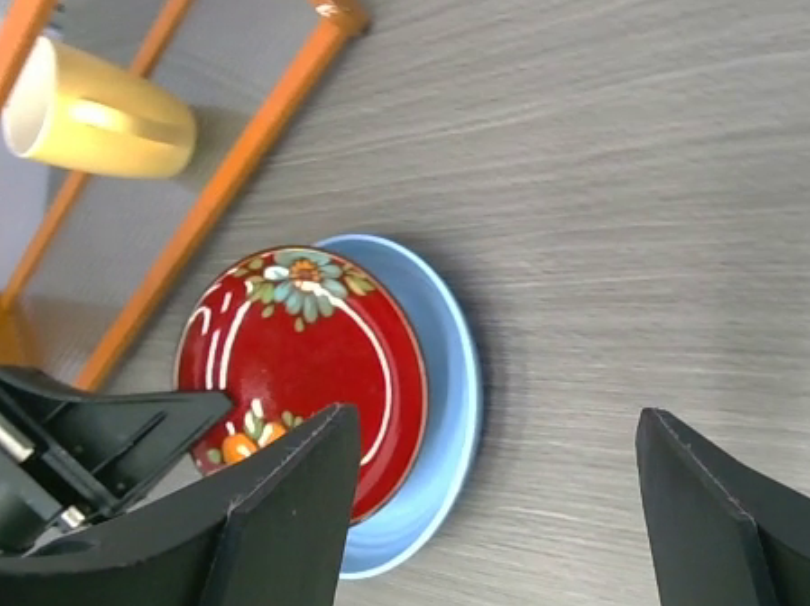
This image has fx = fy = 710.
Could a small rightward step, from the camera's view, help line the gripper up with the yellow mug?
no
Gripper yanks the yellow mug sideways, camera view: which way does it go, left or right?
right
